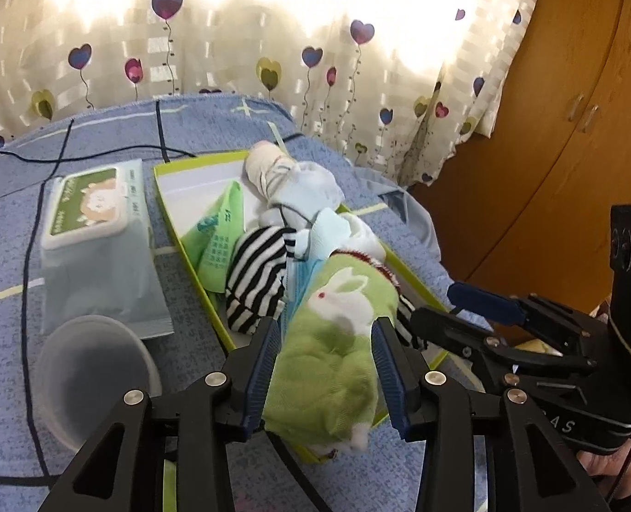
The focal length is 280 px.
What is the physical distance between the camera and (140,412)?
0.06m

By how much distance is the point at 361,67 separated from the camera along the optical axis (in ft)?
1.89

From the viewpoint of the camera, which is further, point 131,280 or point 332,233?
point 332,233

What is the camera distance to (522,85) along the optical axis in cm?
56.2

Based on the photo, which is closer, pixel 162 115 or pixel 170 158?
pixel 170 158

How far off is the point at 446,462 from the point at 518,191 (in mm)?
916

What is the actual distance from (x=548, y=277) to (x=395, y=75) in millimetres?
753

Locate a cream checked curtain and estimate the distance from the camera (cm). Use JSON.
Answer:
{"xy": [251, 37], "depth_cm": 41.4}

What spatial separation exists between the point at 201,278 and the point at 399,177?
87.6 cm

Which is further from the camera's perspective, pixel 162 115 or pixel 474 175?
pixel 474 175

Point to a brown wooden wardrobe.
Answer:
(599, 128)

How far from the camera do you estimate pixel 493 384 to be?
87 millimetres

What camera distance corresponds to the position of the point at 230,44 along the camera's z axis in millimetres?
400

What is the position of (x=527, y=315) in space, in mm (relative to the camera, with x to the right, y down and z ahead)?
(140, 40, 146)

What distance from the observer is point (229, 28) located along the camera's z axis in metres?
0.37

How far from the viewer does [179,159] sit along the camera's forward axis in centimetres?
30.8

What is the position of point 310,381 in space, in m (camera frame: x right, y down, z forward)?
(-0.002, 0.057, 0.120)

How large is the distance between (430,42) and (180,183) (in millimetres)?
704

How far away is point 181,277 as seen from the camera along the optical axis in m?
0.20
